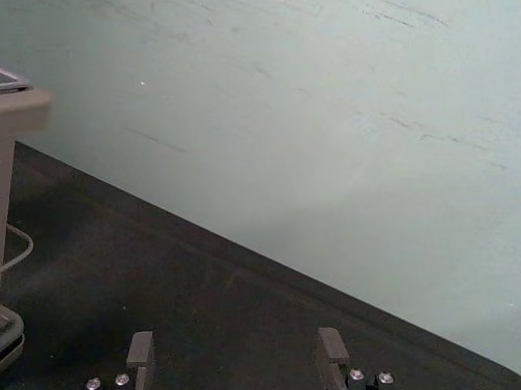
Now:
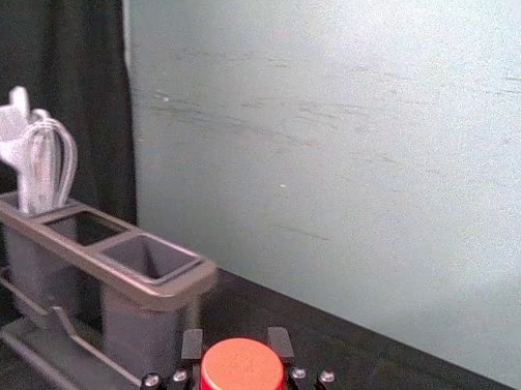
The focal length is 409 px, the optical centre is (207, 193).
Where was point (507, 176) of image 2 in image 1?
[365, 104]
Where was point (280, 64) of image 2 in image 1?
out of view
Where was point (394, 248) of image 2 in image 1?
[249, 166]
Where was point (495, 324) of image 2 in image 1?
[324, 245]
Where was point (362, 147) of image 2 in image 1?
[236, 51]
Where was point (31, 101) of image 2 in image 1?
out of view
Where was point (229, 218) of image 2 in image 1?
[73, 115]
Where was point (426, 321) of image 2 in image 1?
[265, 240]
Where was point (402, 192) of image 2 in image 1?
[267, 108]
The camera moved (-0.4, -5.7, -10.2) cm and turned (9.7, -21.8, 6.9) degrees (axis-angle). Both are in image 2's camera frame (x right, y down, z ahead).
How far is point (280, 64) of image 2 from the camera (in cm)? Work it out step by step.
Same point in image 1: out of view, so can't triangulate
Estimated depth ≈ 78.9 cm
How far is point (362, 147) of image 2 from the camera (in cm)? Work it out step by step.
Same point in image 1: (236, 51)
Lens distortion: small
Without the rotation = (236, 51) rotated by (-9.7, 21.8, -6.9) degrees = (385, 103)
Parallax in y = 103 − 147 = -44 px
Pixels from centre = 103 − 193 = -90 px
Depth = (focal length × move down − pixels from centre × move ahead) / parallax = (409 × (-5.7) − (-90) × (-10.2)) / (-44) = (-2331.3 − 918) / (-44) = -3249.3 / (-44) = 73.8 cm
